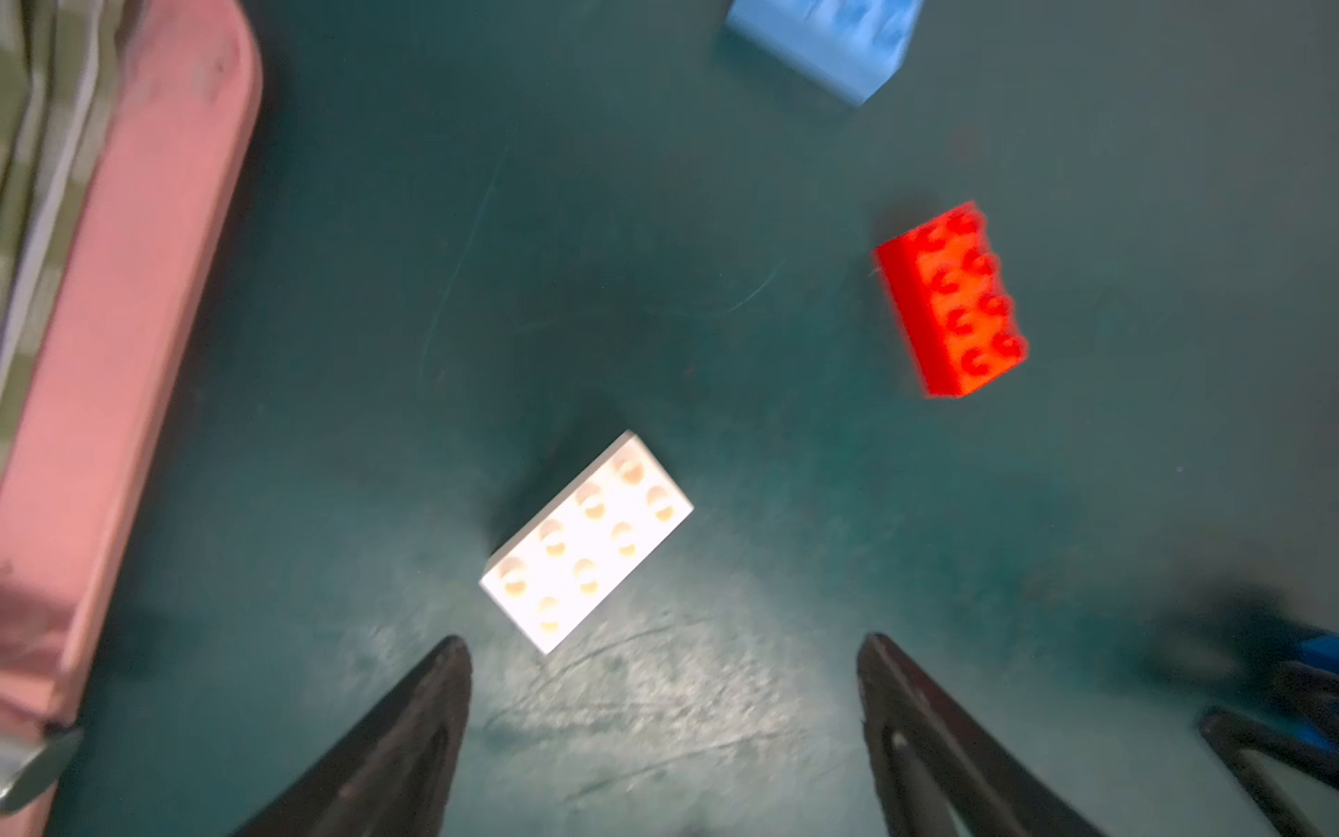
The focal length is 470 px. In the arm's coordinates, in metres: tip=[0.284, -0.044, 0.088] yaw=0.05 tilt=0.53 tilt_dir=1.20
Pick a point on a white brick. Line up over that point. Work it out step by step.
White brick: pixel (588, 539)
Spot straight below the gripper: (623, 578)
Gap right in the image: about -0.011 m
Gap up in the image: about 0.013 m
Image right, in the arm's axes = (cos(yaw), sin(yaw)) = (cos(0.05), sin(0.05)) = (0.999, 0.050)
Image up, in the arm's axes = (-sin(yaw), cos(yaw)) = (-0.050, 0.999)
Move = gap right * image right + gap up * image up = -0.011 * (0.999, 0.050) + 0.013 * (-0.050, 0.999) = (-0.012, 0.012) m
Goal = tip + move = (0.284, -0.044) + (-0.012, 0.012) = (0.272, -0.032) m
Distance to move = sqrt((-0.012)^2 + 0.012^2) = 0.017 m
Lined up already (within 0.02 m)? 0.017 < 0.02, so yes
